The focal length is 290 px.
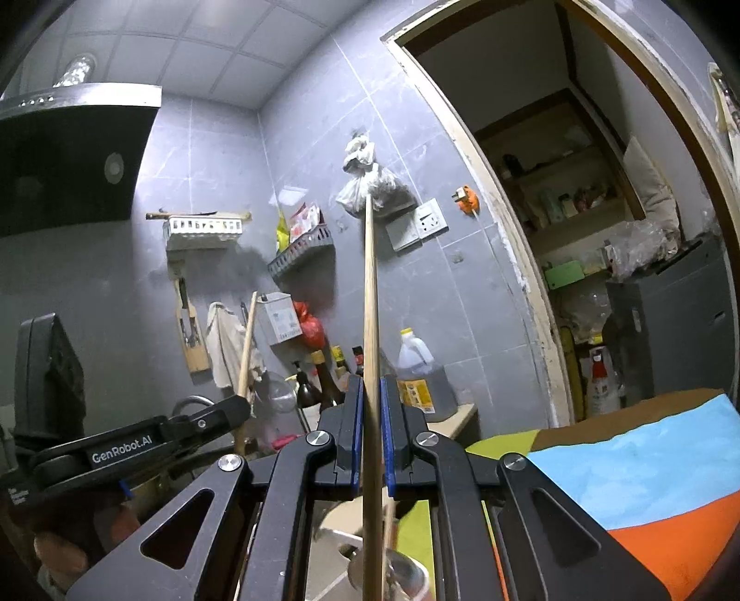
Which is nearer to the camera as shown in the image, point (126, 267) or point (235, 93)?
point (126, 267)

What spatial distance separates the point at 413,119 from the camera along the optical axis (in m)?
0.690

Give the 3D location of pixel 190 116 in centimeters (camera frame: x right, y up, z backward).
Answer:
(-79.4, 86.8, -87.3)

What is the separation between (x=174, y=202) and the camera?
2.525 feet

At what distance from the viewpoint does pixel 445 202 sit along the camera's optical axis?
68.2 centimetres

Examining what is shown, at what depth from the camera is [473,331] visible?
2.244 ft

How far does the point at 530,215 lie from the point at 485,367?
142.3cm

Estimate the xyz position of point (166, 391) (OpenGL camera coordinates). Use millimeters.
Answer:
(-551, -228, -614)

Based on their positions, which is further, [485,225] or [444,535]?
[485,225]

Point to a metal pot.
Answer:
(393, 567)

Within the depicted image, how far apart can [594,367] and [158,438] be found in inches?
69.05

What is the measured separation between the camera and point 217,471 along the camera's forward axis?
0.060m

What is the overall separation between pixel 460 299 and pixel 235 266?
73.0 cm

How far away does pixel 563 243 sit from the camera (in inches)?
59.30

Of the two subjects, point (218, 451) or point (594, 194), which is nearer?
point (218, 451)

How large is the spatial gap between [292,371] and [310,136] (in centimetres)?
89.2

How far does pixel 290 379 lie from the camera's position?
2.943 feet

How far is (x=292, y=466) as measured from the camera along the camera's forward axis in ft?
0.217
